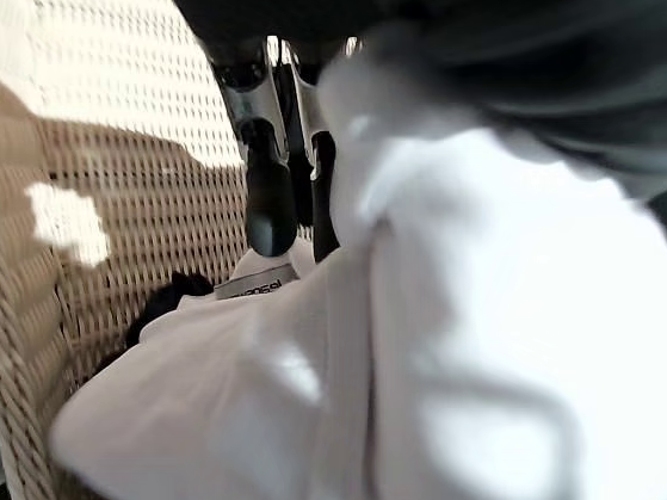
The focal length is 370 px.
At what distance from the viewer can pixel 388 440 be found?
70mm

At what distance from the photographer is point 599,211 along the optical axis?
6.5 centimetres

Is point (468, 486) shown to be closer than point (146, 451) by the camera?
Yes

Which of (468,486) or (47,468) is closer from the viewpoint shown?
(468,486)

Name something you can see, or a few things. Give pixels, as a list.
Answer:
- white cloth (486, 344)

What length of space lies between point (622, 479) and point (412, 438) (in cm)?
3.7

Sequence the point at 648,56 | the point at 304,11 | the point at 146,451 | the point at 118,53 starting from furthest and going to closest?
1. the point at 118,53
2. the point at 146,451
3. the point at 304,11
4. the point at 648,56

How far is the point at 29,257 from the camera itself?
0.206 metres

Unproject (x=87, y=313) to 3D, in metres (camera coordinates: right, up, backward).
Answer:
(-0.154, -0.040, -0.236)

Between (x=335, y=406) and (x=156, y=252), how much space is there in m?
0.229

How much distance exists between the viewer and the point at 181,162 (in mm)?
276

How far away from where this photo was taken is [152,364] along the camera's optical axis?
106mm

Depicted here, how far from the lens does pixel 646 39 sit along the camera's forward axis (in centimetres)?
4.6

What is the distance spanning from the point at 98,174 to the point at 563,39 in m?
0.269

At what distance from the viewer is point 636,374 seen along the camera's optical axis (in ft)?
0.211

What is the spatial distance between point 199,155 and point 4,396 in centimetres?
18.4

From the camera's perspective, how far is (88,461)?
0.330 ft

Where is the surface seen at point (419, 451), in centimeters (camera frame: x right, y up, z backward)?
(1.5, -3.6, -6.6)
